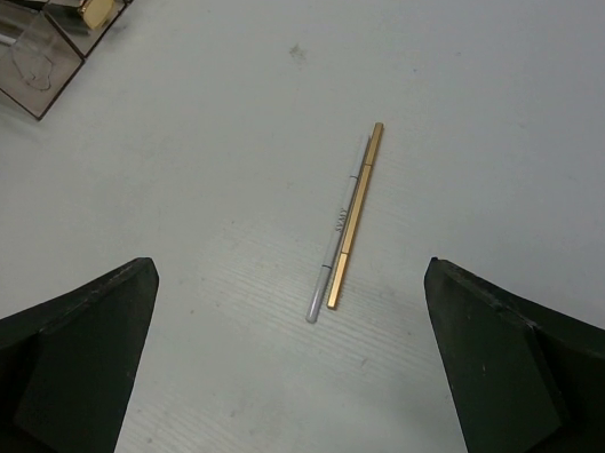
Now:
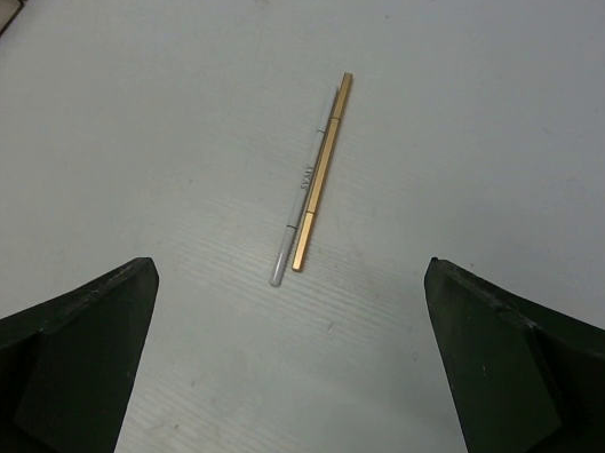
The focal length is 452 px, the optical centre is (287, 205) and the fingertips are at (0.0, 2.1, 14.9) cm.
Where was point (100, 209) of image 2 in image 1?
[148, 247]
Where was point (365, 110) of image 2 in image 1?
[395, 157]
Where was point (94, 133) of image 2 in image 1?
[144, 177]
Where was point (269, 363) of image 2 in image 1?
[305, 396]
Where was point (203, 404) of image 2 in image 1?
[242, 434]
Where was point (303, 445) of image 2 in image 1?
out of view
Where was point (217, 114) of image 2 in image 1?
[257, 161]
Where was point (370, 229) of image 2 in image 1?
[401, 269]
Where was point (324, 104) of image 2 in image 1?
[357, 151]
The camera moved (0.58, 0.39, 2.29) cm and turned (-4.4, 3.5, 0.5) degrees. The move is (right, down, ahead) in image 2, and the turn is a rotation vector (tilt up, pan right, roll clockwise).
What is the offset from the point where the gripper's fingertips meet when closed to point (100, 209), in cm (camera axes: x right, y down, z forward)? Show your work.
Same point in image 1: (148, 247)
Lens distortion: small, but the parallax is too slight for a reliable depth
Depth by eye ≈ 32.8 cm
Right of the camera = (x − centre x) × depth ÷ focal length = (100 − 287) × 32.8 ÷ 452 = -13.6 cm
Down from the camera = (y − centre y) × depth ÷ focal length = (209 − 205) × 32.8 ÷ 452 = 0.3 cm
From the fingertips = (right, down, depth) − fingertips = (-13.6, 0.3, 32.8) − (0.0, 2.1, 14.9) = (-13.6, -1.8, 17.9) cm
Is that point where the fingertips would close? no
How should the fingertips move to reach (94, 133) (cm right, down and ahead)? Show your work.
Same point in image 1: (144, 177)
Lens distortion: small, but the parallax is too slight for a reliable depth
Depth by eye ≈ 35.1 cm
Right of the camera = (x − centre x) × depth ÷ focal length = (94 − 287) × 35.1 ÷ 452 = -15.0 cm
Down from the camera = (y − centre y) × depth ÷ focal length = (133 − 205) × 35.1 ÷ 452 = -5.6 cm
From the fingertips = (right, down, depth) − fingertips = (-15.0, -5.6, 35.1) − (0.0, 2.1, 14.9) = (-15.0, -7.7, 20.2) cm
Is that point where the fingertips would close? no
